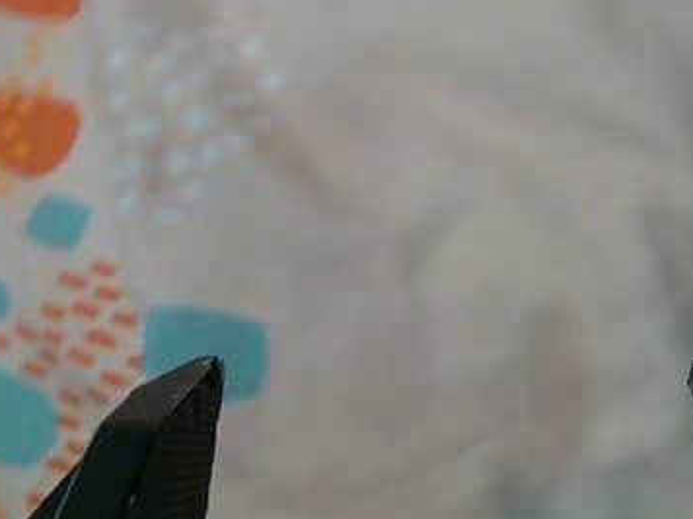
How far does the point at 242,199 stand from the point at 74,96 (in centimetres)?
7.4

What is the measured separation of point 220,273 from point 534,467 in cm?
10.6

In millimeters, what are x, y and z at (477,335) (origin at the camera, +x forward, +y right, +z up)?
(219, 37, -21)

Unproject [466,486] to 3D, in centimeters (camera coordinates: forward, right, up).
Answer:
(21.9, 3.4, -6.4)

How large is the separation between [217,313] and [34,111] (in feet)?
0.327

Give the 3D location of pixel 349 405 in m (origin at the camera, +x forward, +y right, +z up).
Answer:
(0.222, 0.001, -0.041)

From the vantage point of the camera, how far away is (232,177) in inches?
9.27

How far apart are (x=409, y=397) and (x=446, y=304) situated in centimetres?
2.8

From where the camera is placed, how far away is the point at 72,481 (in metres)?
0.084

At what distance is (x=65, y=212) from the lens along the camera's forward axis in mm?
257

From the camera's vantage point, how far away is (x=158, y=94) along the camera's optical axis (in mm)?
249

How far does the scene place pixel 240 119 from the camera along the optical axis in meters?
0.240

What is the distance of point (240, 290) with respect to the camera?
233mm

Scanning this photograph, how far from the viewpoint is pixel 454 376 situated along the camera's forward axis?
219 millimetres

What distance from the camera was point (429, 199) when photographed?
0.730 feet

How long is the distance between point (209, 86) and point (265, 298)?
6.9 cm

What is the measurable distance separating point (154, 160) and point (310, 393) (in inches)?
3.36

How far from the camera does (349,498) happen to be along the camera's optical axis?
0.224m
